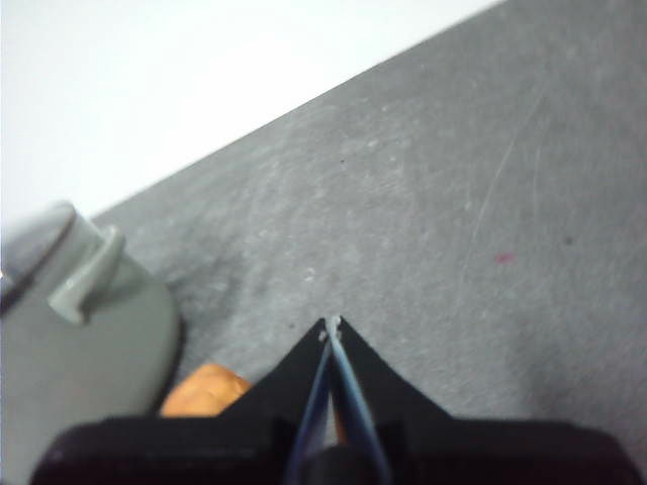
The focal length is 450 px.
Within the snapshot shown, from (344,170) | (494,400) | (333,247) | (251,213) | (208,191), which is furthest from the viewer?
(208,191)

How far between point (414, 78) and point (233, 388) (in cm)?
47.5

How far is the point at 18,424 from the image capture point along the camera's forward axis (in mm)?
270

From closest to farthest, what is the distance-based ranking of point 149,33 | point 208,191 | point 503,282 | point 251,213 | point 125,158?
point 503,282 → point 251,213 → point 208,191 → point 149,33 → point 125,158

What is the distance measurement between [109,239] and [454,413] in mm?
243

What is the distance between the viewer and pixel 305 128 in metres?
0.670

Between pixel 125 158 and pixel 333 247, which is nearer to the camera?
pixel 333 247

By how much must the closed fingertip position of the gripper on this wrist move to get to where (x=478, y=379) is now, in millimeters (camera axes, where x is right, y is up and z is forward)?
(75, -45, 99)

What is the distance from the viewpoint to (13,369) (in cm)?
26.8

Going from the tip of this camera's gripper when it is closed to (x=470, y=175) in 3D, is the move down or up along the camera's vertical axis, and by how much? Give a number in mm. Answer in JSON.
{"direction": "up", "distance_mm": 79}

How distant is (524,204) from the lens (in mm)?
310

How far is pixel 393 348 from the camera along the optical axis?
10.95 inches

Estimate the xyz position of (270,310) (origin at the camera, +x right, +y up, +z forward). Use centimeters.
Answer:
(-5.0, -5.7, 37.4)

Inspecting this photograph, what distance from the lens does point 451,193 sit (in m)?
0.363

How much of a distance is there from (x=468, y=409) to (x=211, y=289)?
0.297 m

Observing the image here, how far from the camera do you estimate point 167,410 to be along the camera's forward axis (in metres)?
0.253

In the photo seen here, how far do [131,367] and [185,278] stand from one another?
18.9 centimetres

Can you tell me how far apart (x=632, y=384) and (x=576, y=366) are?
2.3cm

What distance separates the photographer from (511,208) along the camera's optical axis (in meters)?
0.314

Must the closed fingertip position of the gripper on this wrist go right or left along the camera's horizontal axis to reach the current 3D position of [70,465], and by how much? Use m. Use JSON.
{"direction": "left", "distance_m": 0.030}

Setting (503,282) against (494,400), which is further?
(503,282)

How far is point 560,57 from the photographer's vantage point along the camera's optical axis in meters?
0.433

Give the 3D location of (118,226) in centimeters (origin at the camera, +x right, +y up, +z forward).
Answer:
(-37.3, 2.5, 80.2)

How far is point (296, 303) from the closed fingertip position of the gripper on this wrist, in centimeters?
23.2

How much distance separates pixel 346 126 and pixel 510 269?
1.210ft

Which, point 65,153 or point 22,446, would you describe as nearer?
point 22,446

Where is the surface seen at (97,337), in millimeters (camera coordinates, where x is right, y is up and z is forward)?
(-157, -65, 307)
